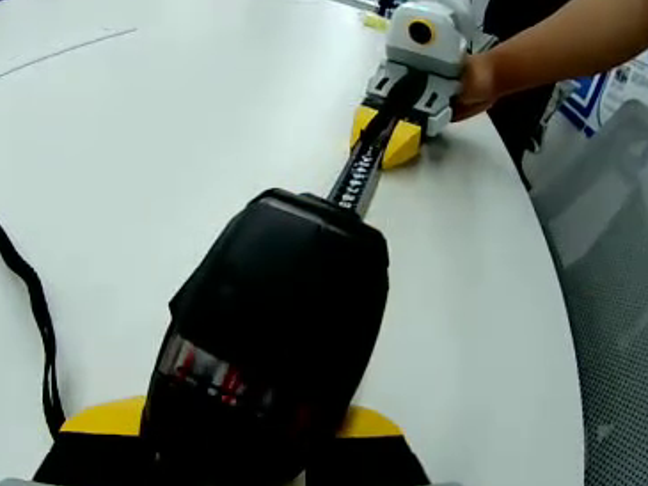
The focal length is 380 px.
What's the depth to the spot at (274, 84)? Roughly 38.4 cm
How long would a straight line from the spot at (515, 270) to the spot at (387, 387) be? Roughly 16.8 cm
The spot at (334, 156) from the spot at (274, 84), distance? Roughly 15.0 cm
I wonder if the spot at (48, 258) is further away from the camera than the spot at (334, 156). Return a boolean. False
